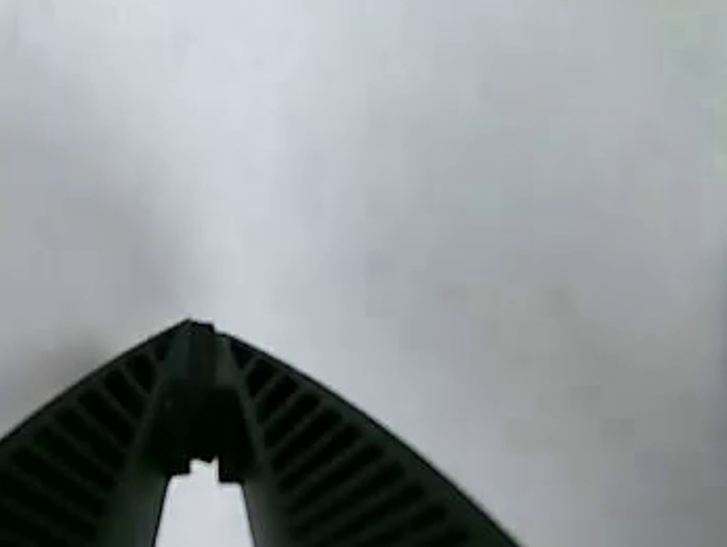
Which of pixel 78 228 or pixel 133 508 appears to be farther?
pixel 78 228

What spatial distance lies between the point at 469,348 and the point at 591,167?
0.108 ft

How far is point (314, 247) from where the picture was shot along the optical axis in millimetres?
143

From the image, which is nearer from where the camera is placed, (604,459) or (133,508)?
(133,508)

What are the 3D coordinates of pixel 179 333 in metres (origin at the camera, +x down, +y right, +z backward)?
(0.008, -0.024, -0.123)

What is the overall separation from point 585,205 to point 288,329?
0.049m

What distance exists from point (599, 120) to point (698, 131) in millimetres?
15

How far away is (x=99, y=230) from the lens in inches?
5.44

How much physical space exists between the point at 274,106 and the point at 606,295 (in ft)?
0.190

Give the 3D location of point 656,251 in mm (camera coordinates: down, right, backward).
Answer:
(-4, 44, -150)

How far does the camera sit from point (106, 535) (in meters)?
0.090

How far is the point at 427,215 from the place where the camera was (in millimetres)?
145

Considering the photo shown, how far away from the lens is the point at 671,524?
0.154 metres

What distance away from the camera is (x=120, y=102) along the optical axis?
0.449 feet

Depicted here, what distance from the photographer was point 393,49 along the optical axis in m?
0.142

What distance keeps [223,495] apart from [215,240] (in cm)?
3.8

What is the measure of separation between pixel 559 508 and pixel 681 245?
44 mm

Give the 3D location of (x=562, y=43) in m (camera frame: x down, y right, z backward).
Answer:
(-0.035, 0.030, -0.145)

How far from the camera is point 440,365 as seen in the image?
14.7 cm

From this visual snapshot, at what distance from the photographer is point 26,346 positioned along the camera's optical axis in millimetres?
138
